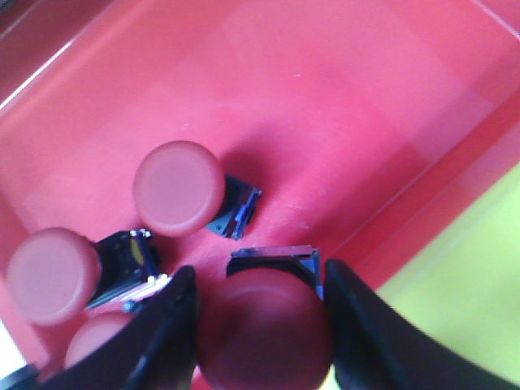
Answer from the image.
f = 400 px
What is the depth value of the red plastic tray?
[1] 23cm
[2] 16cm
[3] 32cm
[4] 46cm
[1]
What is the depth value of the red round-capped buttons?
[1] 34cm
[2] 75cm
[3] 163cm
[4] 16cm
[4]
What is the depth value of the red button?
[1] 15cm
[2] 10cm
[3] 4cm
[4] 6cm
[2]
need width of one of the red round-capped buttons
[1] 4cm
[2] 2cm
[1]
